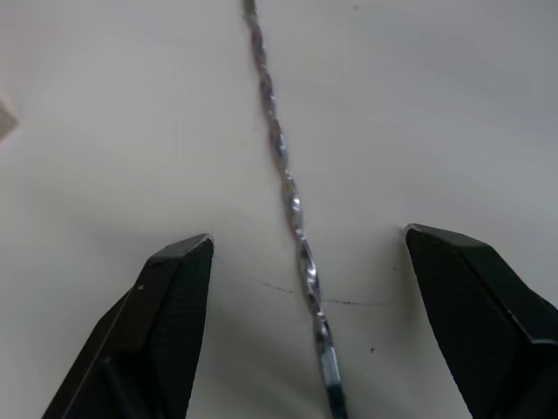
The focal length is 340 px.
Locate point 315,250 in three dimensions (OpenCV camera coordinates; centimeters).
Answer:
(1.0, 1.3, 10.4)

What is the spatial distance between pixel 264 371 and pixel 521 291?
64 millimetres

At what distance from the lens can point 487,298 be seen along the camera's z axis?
6.4 cm

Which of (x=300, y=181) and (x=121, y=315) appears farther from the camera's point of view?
(x=300, y=181)

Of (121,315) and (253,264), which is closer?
(121,315)

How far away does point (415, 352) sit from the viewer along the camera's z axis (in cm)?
9.3

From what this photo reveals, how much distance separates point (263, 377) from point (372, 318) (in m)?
0.034

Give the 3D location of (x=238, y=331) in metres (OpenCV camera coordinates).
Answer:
(-0.012, 0.035, 0.097)

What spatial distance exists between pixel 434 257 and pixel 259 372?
55 mm

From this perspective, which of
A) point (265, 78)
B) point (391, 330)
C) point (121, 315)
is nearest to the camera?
point (121, 315)

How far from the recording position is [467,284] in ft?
0.228

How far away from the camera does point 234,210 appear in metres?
0.109

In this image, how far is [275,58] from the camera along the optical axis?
0.128 metres

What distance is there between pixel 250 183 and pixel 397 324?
0.060m

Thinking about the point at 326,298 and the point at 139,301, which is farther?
the point at 326,298

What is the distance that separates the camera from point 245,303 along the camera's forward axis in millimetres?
100

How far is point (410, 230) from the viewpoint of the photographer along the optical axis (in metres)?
0.100

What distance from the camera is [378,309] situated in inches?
3.85

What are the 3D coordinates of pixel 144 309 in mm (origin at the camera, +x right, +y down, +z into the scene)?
(-25, 19, 64)

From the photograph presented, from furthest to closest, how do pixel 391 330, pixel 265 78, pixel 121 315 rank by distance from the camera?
pixel 265 78
pixel 391 330
pixel 121 315

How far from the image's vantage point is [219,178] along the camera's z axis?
4.45 inches

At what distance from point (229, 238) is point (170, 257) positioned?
2.9cm

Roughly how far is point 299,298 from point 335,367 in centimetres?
2.1
